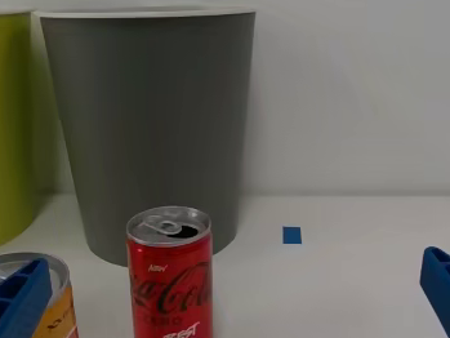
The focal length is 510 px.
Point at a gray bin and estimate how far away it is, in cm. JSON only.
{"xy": [138, 110], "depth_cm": 41.5}
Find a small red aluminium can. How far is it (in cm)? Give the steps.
Pixel: (170, 265)
Edge pixels: (132, 297), (211, 296)
Size in pixels = sqrt((211 - 132)**2 + (297 - 296)**2) = 79 px
True size ~ 4.9 cm
Depth = focal length * true size / size in pixels = 510 * 4.9 / 79 = 31.6 cm
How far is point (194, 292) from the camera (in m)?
0.308
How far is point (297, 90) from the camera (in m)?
0.598
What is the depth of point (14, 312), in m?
0.118
